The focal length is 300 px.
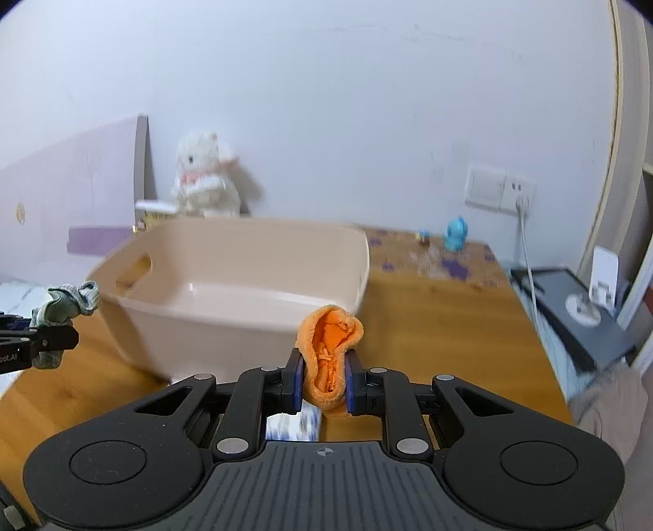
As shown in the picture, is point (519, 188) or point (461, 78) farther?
point (519, 188)

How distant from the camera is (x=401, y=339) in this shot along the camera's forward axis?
1.175 feet

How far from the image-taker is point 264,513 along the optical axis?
1.51 inches

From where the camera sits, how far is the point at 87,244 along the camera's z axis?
2.220 ft

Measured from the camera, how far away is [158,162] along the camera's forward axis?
2.090 feet

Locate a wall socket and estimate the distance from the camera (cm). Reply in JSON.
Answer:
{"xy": [498, 190], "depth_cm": 55.1}

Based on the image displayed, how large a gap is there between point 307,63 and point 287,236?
39.4cm

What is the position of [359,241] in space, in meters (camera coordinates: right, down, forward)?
(0.037, -0.050, 0.341)

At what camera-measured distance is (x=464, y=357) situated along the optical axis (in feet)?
1.085

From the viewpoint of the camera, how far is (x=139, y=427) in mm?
56

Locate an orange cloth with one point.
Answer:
[331, 355]

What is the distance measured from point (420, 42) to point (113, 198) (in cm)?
78.4

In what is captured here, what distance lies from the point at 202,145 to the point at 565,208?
31.87 inches

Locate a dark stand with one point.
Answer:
[600,344]

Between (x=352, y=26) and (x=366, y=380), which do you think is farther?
(x=352, y=26)

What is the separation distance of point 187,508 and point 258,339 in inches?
6.90

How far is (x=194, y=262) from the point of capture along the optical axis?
40.9 centimetres

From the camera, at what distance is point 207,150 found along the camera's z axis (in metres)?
0.525

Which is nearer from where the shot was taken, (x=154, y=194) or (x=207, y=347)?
(x=207, y=347)

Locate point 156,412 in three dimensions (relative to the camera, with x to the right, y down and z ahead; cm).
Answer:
(-4.8, 3.6, 7.1)

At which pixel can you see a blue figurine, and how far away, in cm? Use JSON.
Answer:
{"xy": [455, 233], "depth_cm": 55.0}
